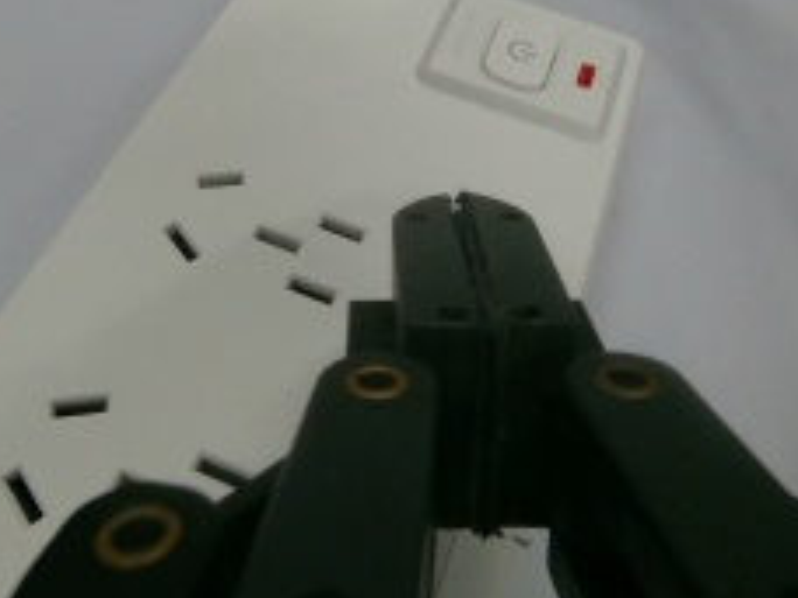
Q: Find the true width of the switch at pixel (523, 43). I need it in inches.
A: Roughly 0.5 inches
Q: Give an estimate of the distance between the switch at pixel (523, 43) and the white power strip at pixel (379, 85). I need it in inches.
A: Roughly 1.2 inches
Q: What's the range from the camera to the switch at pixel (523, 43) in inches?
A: Roughly 6.0 inches
